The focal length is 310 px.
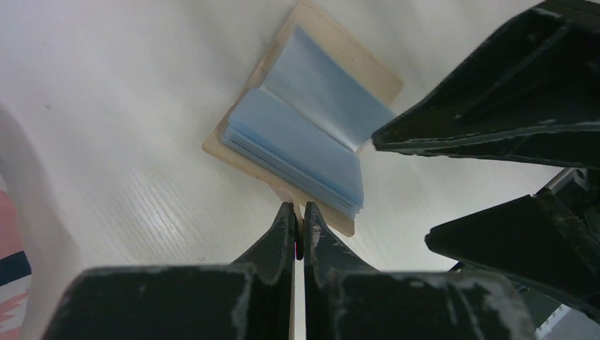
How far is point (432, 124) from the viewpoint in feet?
0.411

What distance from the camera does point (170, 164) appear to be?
0.695 ft

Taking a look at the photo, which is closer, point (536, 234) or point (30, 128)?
point (536, 234)

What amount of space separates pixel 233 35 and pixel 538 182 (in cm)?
32.2

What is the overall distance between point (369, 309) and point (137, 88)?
0.728ft

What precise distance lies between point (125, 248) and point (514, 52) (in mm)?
243

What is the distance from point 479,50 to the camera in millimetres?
125

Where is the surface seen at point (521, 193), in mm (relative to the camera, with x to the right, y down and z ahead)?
(217, 22, 304)

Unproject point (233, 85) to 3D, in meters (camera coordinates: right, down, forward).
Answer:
(-0.052, -0.062, 0.222)

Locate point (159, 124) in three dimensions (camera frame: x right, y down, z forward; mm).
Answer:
(-100, -32, 209)

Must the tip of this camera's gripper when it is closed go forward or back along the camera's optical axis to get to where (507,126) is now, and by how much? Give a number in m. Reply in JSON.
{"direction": "back", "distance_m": 0.049}

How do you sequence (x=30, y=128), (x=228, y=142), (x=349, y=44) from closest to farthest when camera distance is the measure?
1. (x=228, y=142)
2. (x=30, y=128)
3. (x=349, y=44)

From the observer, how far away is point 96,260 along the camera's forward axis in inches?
7.92

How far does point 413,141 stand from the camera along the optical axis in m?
0.126

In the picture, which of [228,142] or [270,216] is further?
[270,216]

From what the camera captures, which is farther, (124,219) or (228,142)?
(124,219)

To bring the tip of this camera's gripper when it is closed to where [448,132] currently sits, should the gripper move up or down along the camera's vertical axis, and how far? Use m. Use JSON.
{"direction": "up", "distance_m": 0.033}

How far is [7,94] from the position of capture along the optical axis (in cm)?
18.5

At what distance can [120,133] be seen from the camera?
0.664 ft

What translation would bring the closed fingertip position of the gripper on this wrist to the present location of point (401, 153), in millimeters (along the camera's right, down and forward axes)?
(45, -26, -13)

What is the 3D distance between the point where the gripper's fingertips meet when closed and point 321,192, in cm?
3.3

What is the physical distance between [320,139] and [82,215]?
0.166m

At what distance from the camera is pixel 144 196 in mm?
208

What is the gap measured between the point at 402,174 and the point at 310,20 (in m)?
0.147

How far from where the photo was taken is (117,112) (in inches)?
7.93

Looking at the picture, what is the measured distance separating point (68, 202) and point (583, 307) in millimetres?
292

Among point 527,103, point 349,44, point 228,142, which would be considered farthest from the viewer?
point 349,44
